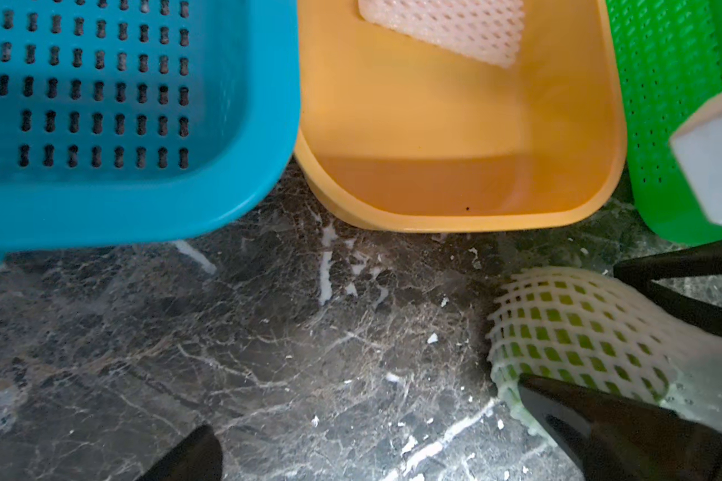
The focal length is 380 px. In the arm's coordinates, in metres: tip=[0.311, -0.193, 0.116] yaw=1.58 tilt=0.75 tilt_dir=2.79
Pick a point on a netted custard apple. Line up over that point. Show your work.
Netted custard apple: at (567, 324)
Spot straight below the gripper: (338, 385)
Gap right in the picture ≈ 0.097 m
Gap up in the picture ≈ 0.027 m
Picture right, in the arm's axes = (cos(yaw), sin(yaw)) = (cos(1.58), sin(1.58)) = (-0.009, 1.000)
Picture up, in the arm's axes = (-sin(yaw), cos(yaw)) = (-1.000, -0.009)
Move = gap right × picture right + gap up × picture up = 0.097 × (-0.009, 1.000) + 0.027 × (-1.000, -0.009) = (-0.028, 0.097) m
New position = tip + move = (0.311, -0.193) + (-0.028, 0.097) = (0.283, -0.096) m
Distance to move = √((-0.028)² + 0.097²) = 0.101 m
Lined up before the move (within 0.02 m)? 0.101 ≥ 0.02, so no
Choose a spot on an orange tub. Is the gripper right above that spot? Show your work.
Orange tub: at (451, 128)
Spot straight below the gripper: (338, 385)
Gap right in the picture ≈ 0.062 m
Gap up in the picture ≈ 0.136 m
Picture right, in the arm's axes = (cos(yaw), sin(yaw)) = (cos(1.58), sin(1.58)) = (-0.009, 1.000)
Picture up, in the arm's axes = (-sin(yaw), cos(yaw)) = (-1.000, -0.009)
Move = gap right × picture right + gap up × picture up = 0.062 × (-0.009, 1.000) + 0.136 × (-1.000, -0.009) = (-0.137, 0.061) m
New position = tip + move = (0.311, -0.193) + (-0.137, 0.061) = (0.174, -0.132) m
Distance to move = √((-0.137)² + 0.061²) = 0.150 m
Lined up (within 0.02 m)? 0.150 ≥ 0.02, so no
